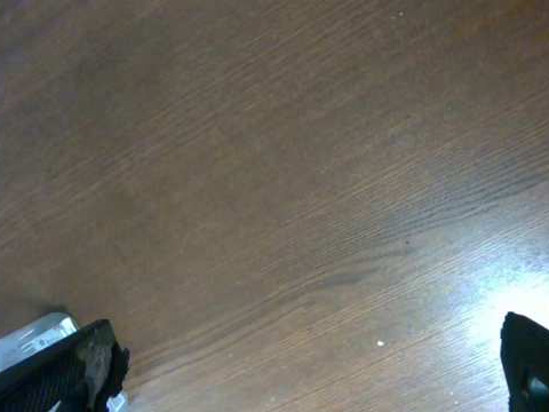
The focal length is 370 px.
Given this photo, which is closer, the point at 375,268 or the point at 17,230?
the point at 375,268

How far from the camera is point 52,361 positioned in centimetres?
7.5

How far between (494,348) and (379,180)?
6.90 inches

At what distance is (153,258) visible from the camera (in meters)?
0.33

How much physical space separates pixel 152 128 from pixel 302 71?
5.21 inches

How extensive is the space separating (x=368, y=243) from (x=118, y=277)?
0.723 feet

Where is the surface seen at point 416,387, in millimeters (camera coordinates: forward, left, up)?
(316, -124, -158)

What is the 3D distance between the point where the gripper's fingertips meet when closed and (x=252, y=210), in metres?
0.22

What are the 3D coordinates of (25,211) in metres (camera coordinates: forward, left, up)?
(0.336, 0.219, -0.004)

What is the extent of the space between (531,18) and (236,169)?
0.843 feet

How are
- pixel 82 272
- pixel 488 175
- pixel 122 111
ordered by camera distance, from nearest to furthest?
pixel 488 175
pixel 122 111
pixel 82 272

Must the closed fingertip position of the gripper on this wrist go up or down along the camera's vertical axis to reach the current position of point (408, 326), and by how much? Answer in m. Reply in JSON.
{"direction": "down", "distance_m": 0.068}

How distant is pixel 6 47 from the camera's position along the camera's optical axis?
32.0 cm

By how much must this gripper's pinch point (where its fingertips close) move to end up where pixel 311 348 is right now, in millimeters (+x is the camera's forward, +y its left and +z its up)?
(228, -28, -90)

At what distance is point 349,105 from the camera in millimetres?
293

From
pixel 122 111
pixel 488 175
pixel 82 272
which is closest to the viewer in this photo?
pixel 488 175

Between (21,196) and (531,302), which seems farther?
(21,196)

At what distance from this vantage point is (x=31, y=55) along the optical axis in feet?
1.04

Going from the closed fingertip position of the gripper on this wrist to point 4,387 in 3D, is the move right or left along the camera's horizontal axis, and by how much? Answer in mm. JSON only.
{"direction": "left", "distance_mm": 53}

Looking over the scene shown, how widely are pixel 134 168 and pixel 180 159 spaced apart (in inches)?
1.61

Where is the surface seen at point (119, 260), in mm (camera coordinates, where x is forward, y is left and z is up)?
(332, 135, -48)

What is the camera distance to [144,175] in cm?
32.0

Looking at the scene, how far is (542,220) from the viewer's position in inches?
11.28

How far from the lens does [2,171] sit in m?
0.33

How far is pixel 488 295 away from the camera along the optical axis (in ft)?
0.98

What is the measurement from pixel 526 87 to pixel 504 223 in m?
0.11

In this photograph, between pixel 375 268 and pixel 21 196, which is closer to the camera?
pixel 375 268
